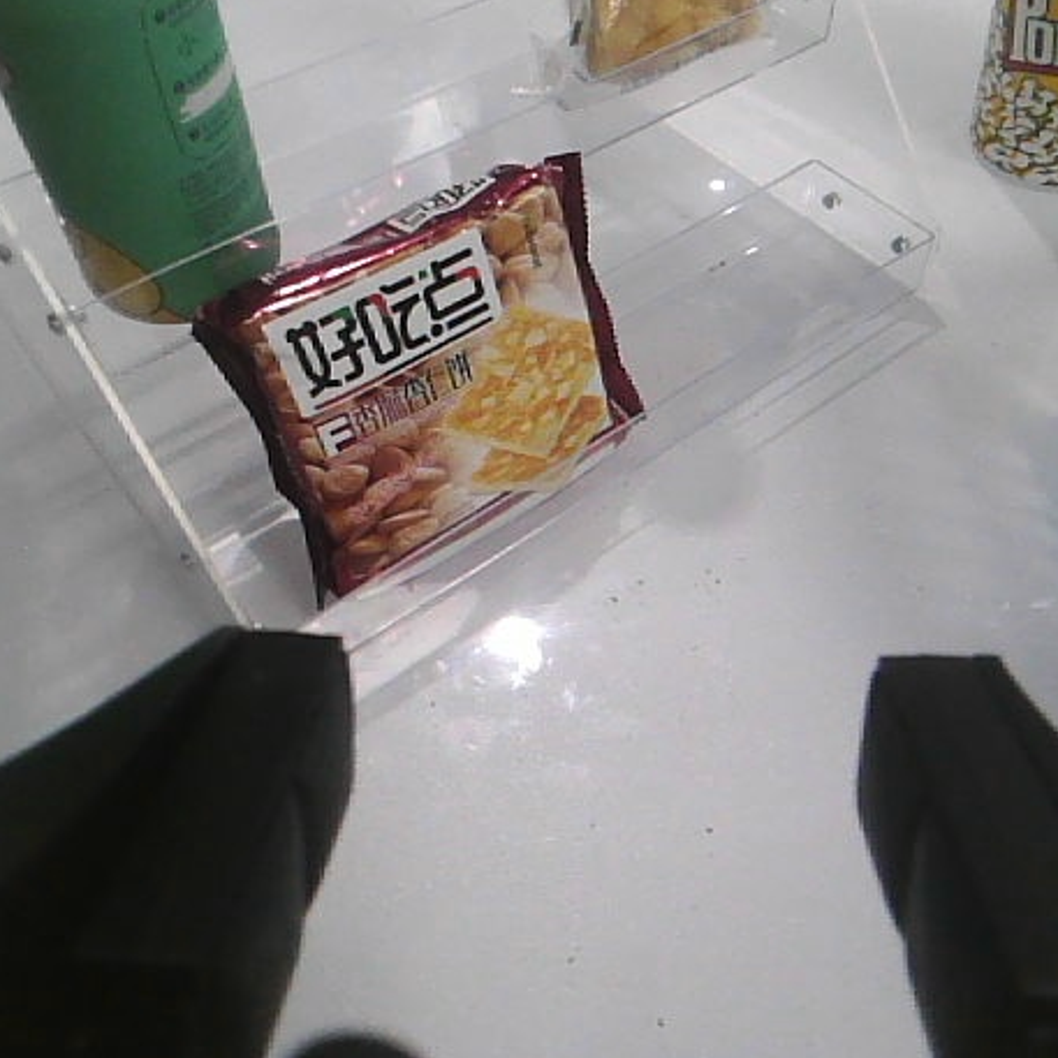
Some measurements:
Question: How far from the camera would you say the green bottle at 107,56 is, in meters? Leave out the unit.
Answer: 0.309

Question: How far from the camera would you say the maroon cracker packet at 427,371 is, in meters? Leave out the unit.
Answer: 0.384

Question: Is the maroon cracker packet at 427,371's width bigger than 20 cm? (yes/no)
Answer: No

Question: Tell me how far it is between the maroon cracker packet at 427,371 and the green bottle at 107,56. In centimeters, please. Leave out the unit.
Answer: 13.1

